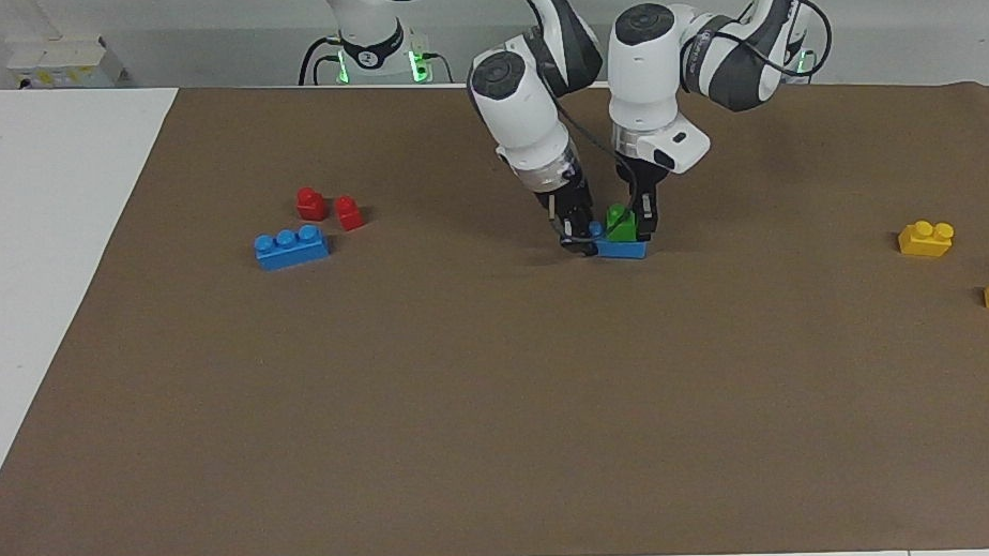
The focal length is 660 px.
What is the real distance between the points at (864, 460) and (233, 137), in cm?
111.6
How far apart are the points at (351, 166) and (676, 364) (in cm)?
63.2
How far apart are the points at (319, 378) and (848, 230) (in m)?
0.829
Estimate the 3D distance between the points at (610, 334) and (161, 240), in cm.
71.5
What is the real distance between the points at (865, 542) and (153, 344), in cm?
97.9
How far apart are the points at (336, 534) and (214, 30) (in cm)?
158.7
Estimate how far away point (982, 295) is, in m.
0.994
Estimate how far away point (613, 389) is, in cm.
90.1
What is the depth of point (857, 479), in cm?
83.8
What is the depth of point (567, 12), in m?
0.842
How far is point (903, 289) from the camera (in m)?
0.997
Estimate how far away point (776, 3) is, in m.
0.760
